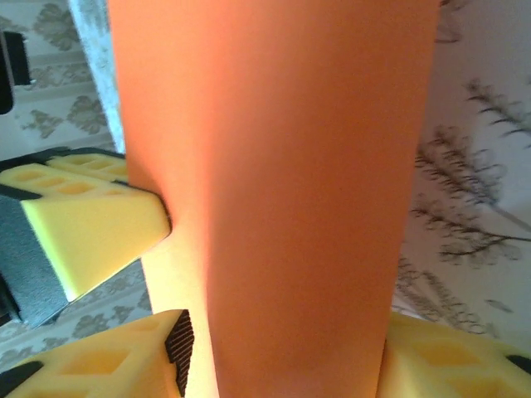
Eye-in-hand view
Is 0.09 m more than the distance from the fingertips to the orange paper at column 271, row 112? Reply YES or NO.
YES.
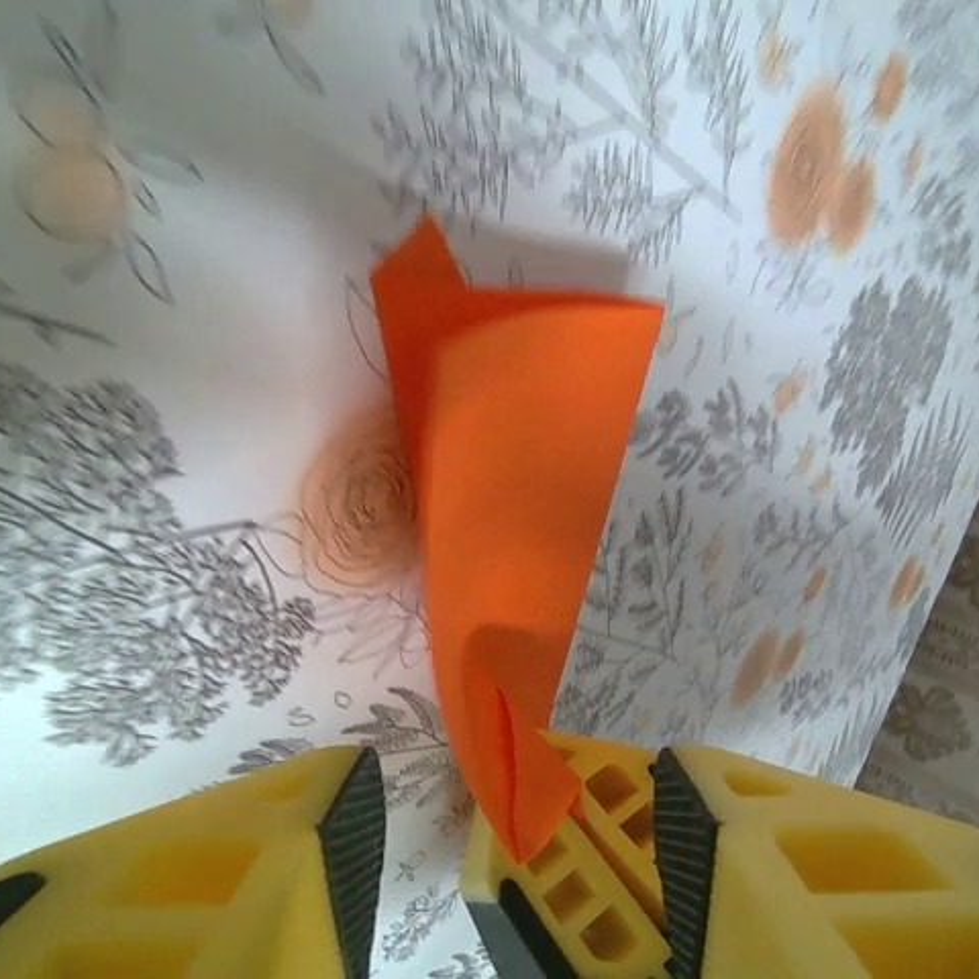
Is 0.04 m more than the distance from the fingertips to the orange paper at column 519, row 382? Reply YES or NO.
NO.
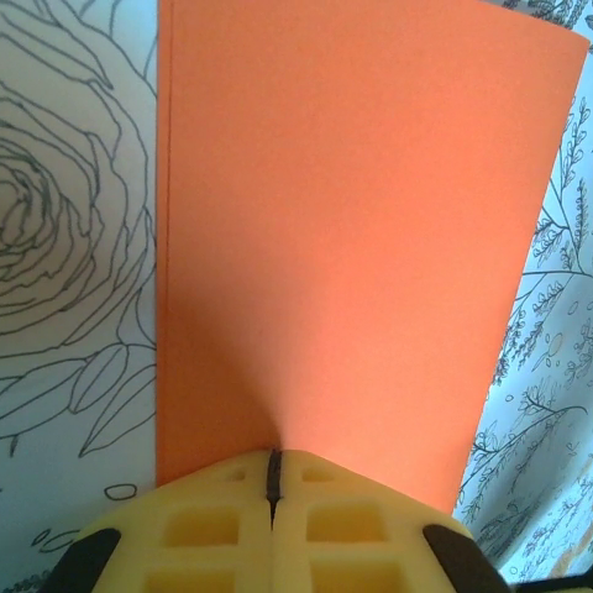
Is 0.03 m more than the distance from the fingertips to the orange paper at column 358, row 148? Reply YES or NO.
NO.
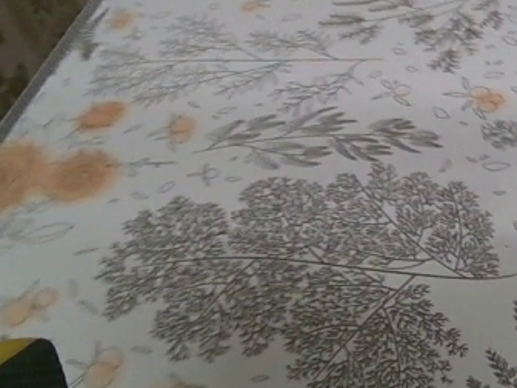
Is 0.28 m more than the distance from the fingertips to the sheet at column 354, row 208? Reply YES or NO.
YES.
